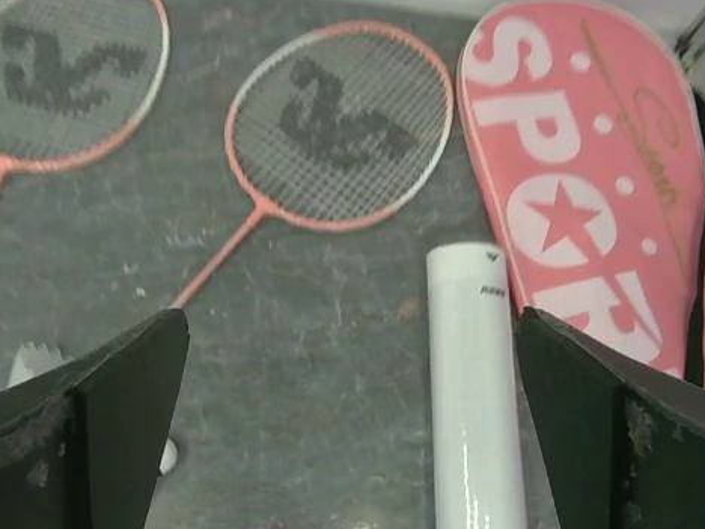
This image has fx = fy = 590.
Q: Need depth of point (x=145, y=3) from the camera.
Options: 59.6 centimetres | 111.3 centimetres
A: 59.6 centimetres
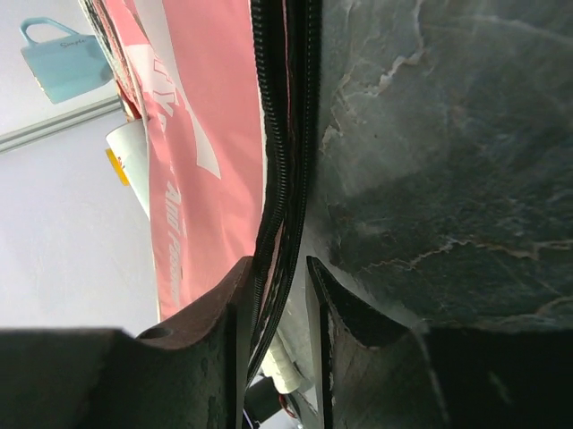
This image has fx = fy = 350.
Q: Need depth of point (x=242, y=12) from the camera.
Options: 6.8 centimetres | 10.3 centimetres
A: 10.3 centimetres
